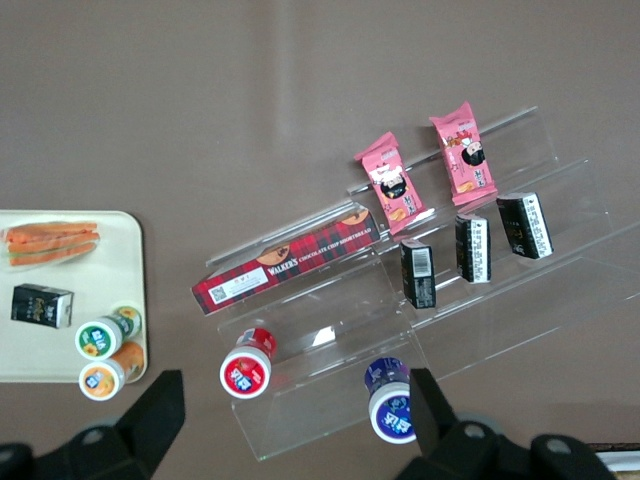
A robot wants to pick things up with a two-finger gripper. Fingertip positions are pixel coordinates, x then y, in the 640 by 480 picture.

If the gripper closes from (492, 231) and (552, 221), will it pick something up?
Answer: Yes

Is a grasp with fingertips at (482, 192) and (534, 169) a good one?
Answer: No

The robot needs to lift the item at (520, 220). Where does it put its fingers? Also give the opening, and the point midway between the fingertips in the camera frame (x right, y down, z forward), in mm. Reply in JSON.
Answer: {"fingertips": [[517, 187], [525, 261]], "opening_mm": 90, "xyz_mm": [237, -18, 460]}

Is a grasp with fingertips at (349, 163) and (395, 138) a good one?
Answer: No

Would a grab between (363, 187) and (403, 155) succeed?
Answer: Yes

